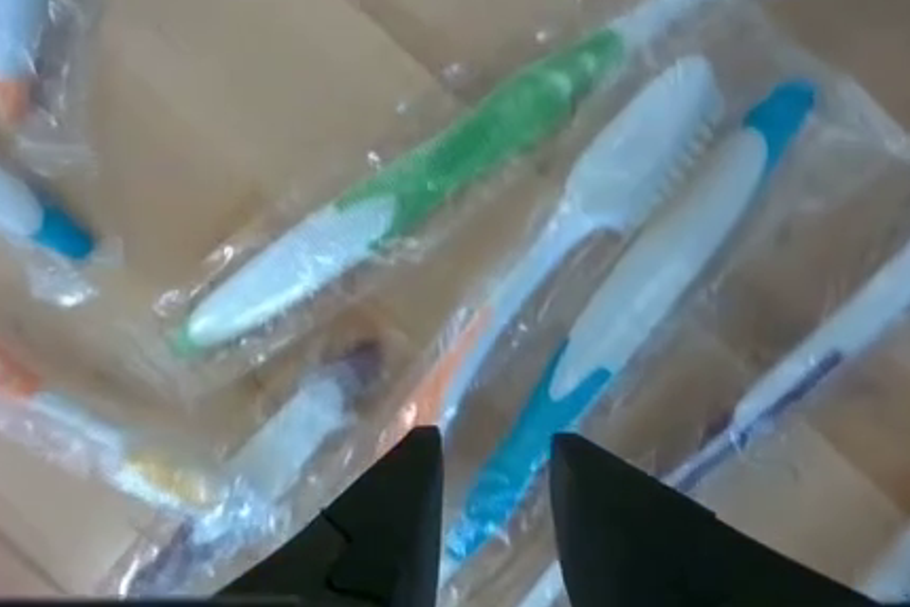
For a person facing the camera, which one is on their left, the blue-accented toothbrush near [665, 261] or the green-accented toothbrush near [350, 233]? the blue-accented toothbrush
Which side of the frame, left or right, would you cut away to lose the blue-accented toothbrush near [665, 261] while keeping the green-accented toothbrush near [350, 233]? right
